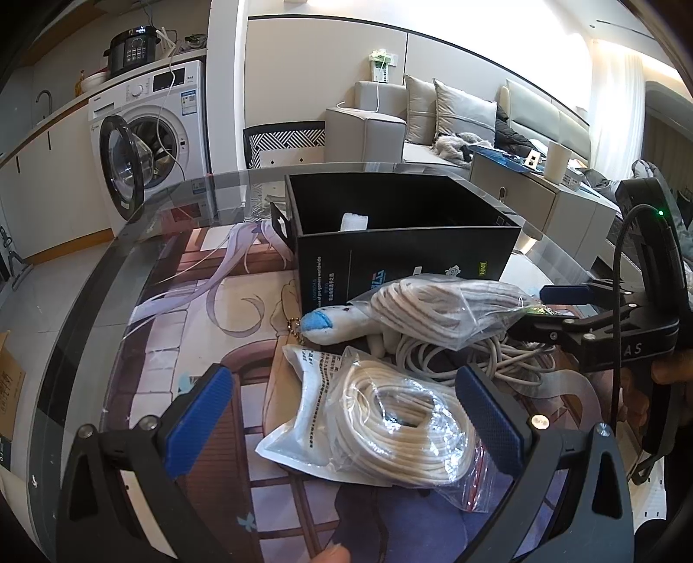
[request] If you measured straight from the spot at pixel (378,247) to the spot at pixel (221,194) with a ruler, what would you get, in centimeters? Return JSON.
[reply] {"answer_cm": 35.2}
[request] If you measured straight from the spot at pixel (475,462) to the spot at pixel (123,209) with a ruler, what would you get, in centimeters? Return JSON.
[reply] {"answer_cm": 132.3}
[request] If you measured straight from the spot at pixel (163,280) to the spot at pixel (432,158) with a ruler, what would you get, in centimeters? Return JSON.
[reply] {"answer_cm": 123.4}
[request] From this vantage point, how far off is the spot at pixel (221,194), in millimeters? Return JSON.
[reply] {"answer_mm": 390}
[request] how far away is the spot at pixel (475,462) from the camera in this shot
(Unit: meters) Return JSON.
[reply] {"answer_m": 0.110}
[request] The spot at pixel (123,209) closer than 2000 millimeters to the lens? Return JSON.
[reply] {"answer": true}
